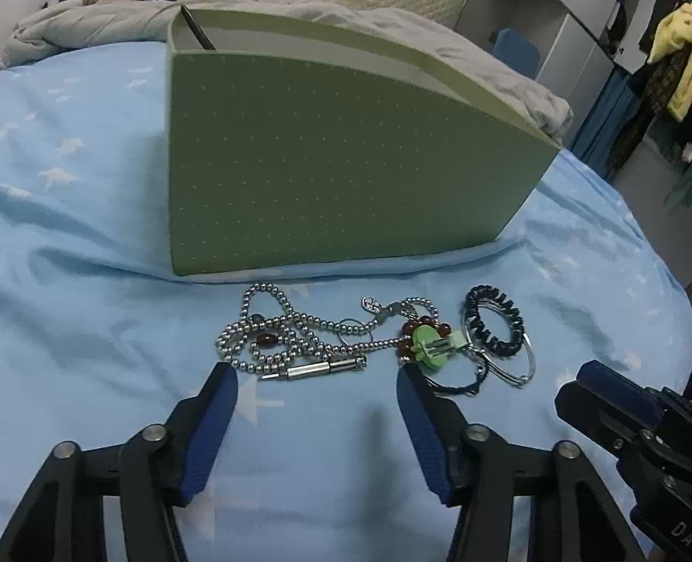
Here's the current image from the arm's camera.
In this image, the depth of the point at <150, 245> is roughly 15 centimetres.
The distance separating the point at <313, 42> and the point at <227, 406> is roughly 28 centimetres.
The camera sees the point at <315, 201> at a depth of 15 centimetres.
Judging by eye, the point at <313, 42> is 23 centimetres from the camera.
Along the camera's viewing axis, the point at <189, 415> is 8 centimetres out.
